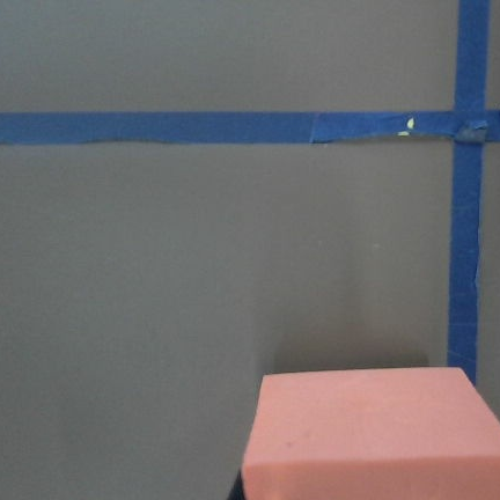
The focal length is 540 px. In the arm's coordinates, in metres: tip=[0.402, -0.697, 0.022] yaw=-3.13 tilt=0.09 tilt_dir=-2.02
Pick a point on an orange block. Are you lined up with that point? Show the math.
Orange block: at (390, 462)
Going straight down, the gripper lands at: (370, 472)
Error right in the image ≈ 0.000 m
Error up in the image ≈ 0.018 m
Image right, in the arm's axes = (cos(yaw), sin(yaw)) = (cos(-3.13), sin(-3.13)) = (-1.000, -0.012)
Image up, in the arm's axes = (-sin(yaw), cos(yaw)) = (0.012, -1.000)
Move = error right × image right + error up × image up = 0.000 × (-1.000, -0.012) + 0.018 × (0.012, -1.000) = (0.000, -0.018) m
Target = tip + move = (0.402, -0.697) + (0.000, -0.018) = (0.402, -0.715) m
Distance to move = √(0.000² + (-0.018)²) = 0.018 m
Lined up (within 0.02 m)? 0.018 < 0.02, so yes
